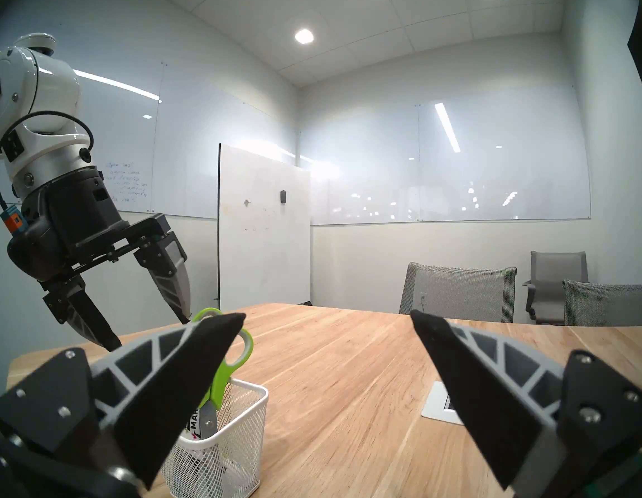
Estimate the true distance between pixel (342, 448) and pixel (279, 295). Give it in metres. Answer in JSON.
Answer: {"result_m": 2.46}
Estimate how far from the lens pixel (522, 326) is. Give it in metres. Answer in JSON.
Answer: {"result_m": 0.77}
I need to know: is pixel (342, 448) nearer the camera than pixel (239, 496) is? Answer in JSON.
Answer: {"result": false}
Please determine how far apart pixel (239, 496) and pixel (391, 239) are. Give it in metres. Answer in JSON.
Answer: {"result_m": 2.69}
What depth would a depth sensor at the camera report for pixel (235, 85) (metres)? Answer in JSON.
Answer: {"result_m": 2.51}
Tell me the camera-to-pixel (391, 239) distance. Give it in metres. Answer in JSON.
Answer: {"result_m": 2.76}
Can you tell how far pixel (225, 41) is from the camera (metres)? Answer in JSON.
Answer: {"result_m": 2.36}
